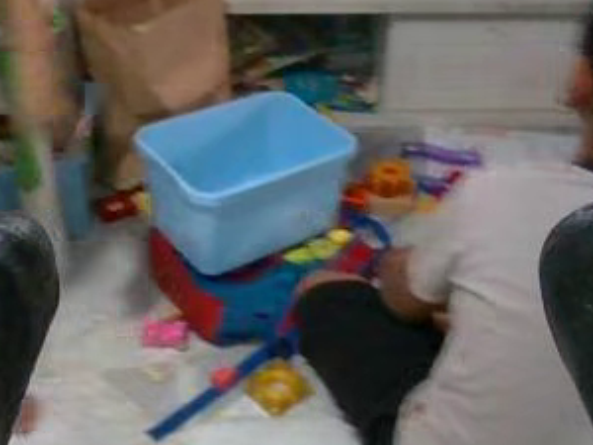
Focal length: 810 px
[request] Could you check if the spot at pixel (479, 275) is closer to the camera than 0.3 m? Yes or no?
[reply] no
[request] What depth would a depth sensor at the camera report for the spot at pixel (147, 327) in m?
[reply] around 1.197 m
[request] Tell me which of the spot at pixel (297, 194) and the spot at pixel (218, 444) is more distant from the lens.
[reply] the spot at pixel (297, 194)
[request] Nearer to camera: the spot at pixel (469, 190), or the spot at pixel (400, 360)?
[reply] the spot at pixel (469, 190)
